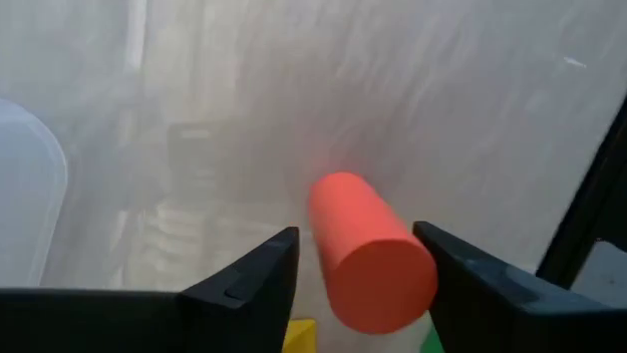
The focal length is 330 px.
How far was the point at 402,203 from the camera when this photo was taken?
0.15 m

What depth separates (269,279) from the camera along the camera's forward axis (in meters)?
0.07

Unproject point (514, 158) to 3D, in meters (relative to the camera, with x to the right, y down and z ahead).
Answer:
(0.090, -0.008, 0.145)

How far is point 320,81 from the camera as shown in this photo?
0.418 feet

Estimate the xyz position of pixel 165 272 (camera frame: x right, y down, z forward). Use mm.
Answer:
(-67, 43, 145)

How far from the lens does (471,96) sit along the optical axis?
0.443 ft

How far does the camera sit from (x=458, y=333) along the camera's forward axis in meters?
0.07

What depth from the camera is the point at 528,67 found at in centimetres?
13.4

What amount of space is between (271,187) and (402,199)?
59mm

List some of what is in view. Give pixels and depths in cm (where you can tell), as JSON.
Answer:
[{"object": "red cylinder block", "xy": [366, 252], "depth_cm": 8.0}, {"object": "yellow block", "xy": [302, 339], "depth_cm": 14.9}, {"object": "green block", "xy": [430, 344]}]

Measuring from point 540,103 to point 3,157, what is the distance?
21.9cm

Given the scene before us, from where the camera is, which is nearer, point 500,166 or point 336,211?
point 336,211

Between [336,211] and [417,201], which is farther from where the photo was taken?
[417,201]

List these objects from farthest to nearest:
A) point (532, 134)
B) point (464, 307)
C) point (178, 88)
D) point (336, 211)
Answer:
point (532, 134) > point (178, 88) > point (336, 211) > point (464, 307)

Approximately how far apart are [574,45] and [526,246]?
9.3 cm

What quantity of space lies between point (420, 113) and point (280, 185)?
6.6 centimetres

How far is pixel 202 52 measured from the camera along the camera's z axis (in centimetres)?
12.0

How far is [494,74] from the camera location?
133 mm
